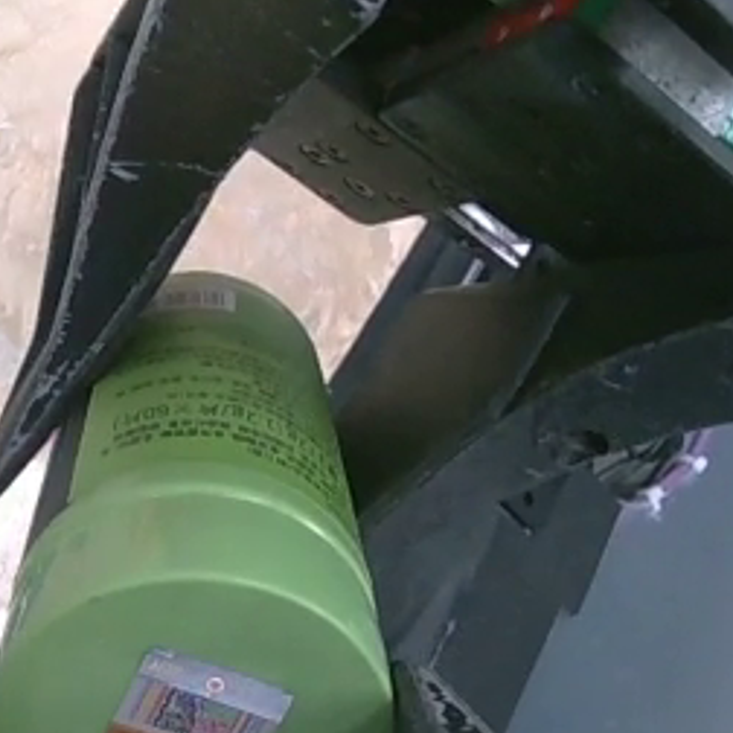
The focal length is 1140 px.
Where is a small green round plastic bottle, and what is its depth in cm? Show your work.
Position in the image: (187, 714)
Edges: (32, 545), (376, 631)
Apparent span = √((376 - 32)² + (631 - 545)²) = 355 px
Physical span ≈ 4.4 cm
Depth = focal length × physical span / apparent span = 1140 × 4.4 / 355 = 14.1 cm
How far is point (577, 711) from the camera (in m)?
0.509
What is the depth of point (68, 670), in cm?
12.7
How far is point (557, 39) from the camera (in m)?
0.127
